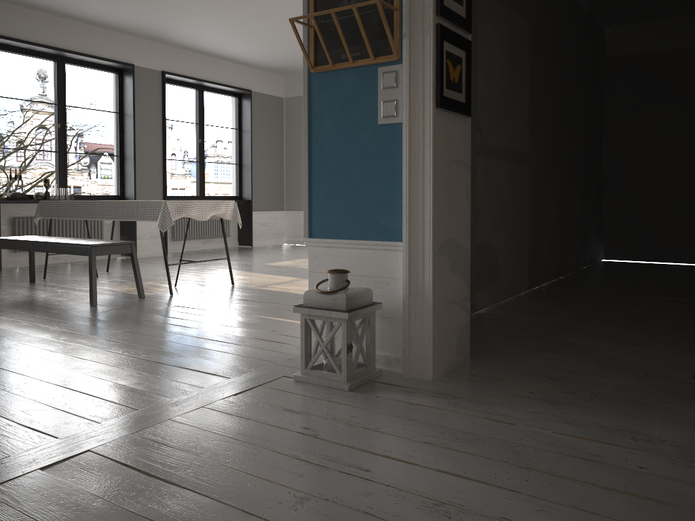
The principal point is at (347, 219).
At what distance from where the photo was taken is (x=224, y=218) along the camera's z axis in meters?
5.50

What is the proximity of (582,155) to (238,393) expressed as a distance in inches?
216

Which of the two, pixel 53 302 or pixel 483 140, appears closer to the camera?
pixel 483 140

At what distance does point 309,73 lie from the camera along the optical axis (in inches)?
116

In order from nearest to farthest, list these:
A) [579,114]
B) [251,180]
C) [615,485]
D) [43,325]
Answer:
[615,485], [43,325], [579,114], [251,180]

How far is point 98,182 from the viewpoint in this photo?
42010 mm

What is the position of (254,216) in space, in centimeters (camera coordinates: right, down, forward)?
(-158, -6, 1016)

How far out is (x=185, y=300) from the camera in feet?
15.4

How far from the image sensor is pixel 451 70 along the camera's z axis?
268 cm

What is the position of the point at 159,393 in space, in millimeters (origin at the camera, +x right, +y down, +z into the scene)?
(-763, 706, 2440)

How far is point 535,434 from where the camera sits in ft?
6.58

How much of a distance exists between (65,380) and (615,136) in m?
7.17

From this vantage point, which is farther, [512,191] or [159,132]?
[159,132]

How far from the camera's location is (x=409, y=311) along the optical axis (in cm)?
263

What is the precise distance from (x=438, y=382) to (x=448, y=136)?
108 centimetres

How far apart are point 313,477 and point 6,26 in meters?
6.91

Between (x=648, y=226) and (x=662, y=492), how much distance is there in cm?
667

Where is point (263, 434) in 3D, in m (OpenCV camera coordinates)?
(-0.28, 0.72, 2.00)

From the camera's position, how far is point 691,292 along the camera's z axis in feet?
16.6

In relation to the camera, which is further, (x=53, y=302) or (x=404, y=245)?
(x=53, y=302)

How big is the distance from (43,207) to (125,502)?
5010 millimetres

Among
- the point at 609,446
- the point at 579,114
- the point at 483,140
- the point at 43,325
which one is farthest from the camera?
the point at 579,114

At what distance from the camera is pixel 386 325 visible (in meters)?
2.74
